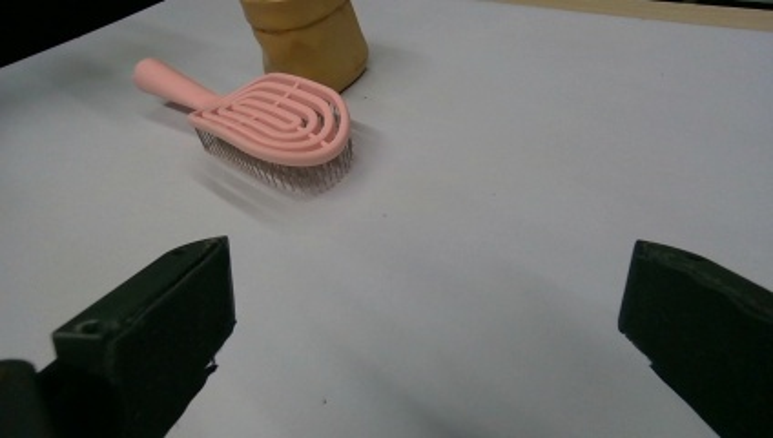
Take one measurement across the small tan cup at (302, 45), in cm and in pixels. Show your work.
Real size ≈ 8.0 cm
Edge pixels: (259, 45), (365, 45)
Apparent size = 365 - 259 = 106 px
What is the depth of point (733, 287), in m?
0.065
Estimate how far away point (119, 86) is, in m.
0.386
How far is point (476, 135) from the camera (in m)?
0.253
